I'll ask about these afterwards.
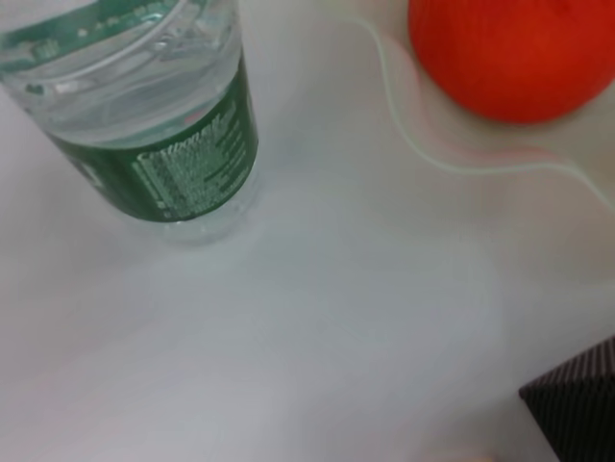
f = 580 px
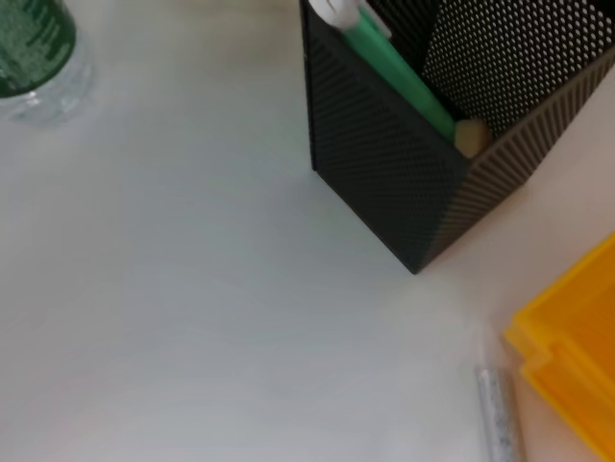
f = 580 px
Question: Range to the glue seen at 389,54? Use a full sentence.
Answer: The camera is separated from the glue seen at 389,54 by 19.5 cm.

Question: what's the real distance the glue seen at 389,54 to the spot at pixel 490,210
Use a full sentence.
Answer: The segment joining the glue seen at 389,54 and the spot at pixel 490,210 has a length of 9.9 cm.

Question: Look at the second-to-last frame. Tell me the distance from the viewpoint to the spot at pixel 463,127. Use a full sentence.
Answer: The spot at pixel 463,127 is at a depth of 24.1 cm.

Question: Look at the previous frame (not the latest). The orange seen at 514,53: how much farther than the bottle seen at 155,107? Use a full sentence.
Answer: The depth of the orange seen at 514,53 minus the depth of the bottle seen at 155,107 comes out to 6.3 cm.

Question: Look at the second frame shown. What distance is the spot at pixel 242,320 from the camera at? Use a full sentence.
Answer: From the look of it, the spot at pixel 242,320 is 25.1 cm from the camera.

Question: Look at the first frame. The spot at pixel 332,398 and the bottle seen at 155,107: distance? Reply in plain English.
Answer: Straight-line distance, the spot at pixel 332,398 to the bottle seen at 155,107: 11.9 cm.

